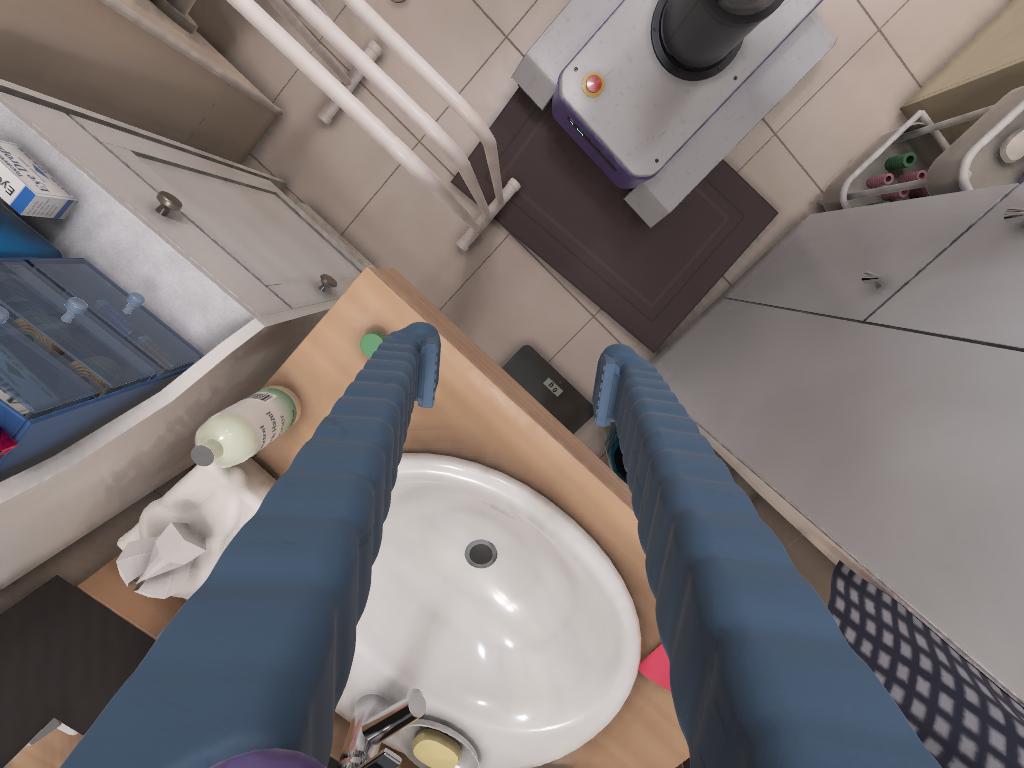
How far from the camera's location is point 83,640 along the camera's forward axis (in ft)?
1.763

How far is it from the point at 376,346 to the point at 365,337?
0.052 ft

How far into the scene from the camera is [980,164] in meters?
0.939

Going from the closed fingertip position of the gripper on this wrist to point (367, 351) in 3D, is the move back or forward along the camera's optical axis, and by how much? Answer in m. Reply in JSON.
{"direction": "forward", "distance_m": 0.246}

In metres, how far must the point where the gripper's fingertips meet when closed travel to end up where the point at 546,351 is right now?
1.110

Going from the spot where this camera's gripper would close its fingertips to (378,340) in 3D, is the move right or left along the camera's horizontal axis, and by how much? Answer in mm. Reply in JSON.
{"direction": "left", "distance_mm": 156}

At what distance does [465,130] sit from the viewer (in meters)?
1.254

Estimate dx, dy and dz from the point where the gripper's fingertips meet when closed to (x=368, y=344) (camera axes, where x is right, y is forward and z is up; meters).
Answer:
(-0.168, 0.244, 0.038)

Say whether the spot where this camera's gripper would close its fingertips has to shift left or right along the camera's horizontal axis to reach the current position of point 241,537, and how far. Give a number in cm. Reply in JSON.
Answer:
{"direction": "left", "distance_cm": 5.2}

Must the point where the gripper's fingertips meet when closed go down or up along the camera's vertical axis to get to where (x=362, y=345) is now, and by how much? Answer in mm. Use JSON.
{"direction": "up", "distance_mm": 37}

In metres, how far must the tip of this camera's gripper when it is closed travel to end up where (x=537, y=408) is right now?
0.392

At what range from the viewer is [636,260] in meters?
1.336

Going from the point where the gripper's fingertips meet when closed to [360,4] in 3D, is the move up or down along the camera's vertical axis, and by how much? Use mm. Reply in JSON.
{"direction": "up", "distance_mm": 454}

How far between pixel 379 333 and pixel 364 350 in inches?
1.04

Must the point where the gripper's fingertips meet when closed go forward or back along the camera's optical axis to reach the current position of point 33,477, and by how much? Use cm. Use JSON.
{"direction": "forward", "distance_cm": 10.3}

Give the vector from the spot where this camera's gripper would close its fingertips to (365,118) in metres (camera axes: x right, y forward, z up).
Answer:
(-0.160, 0.208, 0.277)

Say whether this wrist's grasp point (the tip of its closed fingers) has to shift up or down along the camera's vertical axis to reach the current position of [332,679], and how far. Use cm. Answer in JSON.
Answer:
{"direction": "down", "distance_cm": 5.4}

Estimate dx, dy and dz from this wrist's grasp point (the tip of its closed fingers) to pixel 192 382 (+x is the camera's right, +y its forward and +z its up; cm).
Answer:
(-36.1, 23.0, -0.6)

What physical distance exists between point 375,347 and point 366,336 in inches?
0.62

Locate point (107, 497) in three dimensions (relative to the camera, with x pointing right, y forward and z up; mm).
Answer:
(-501, 591, -140)
